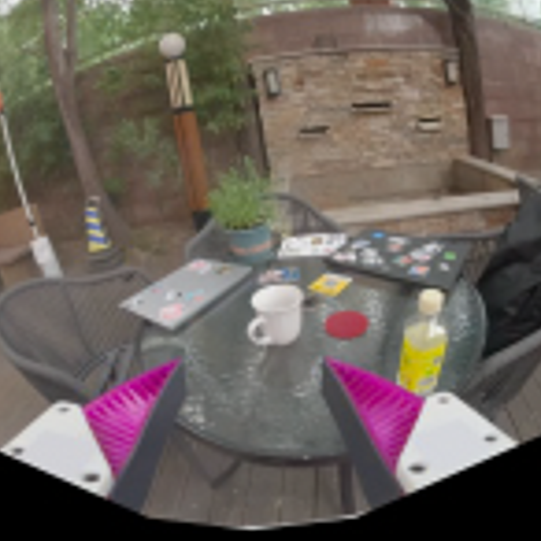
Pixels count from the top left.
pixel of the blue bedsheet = Can't see any blue bedsheet
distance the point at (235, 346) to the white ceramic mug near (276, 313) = 0.4 ft
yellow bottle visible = True
